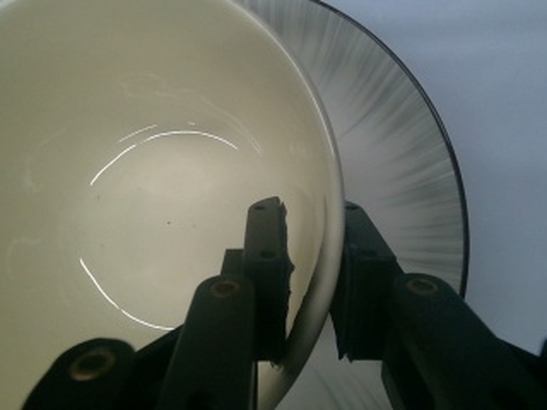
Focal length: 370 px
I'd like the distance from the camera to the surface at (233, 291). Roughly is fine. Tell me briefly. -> The z-distance from the camera to the surface at (233, 291) is 66mm.
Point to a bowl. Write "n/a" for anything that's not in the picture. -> (122, 212)
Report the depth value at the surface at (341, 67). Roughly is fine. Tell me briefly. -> From the lens, the surface at (341, 67) is about 132mm away.
